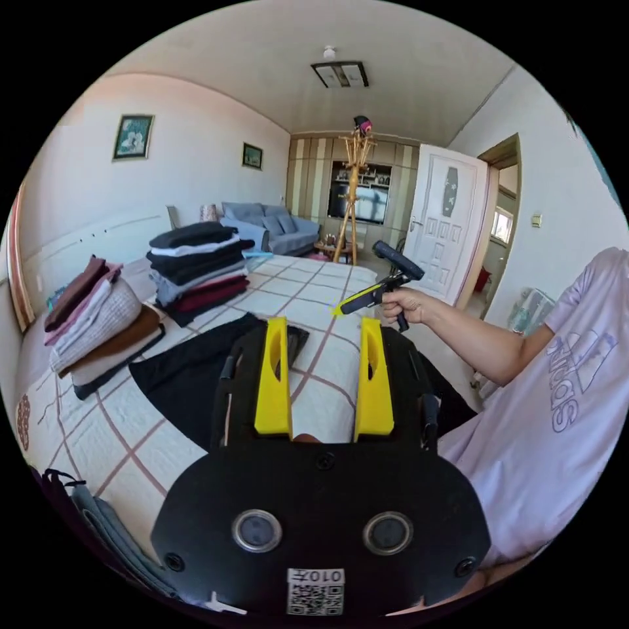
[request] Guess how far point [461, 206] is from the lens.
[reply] Roughly 1.90 metres
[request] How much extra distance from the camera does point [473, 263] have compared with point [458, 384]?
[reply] Roughly 0.88 metres
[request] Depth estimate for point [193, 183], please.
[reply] Roughly 2.05 metres
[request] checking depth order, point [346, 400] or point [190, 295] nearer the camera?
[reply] Point [346, 400]
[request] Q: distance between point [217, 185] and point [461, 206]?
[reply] Roughly 4.08 metres
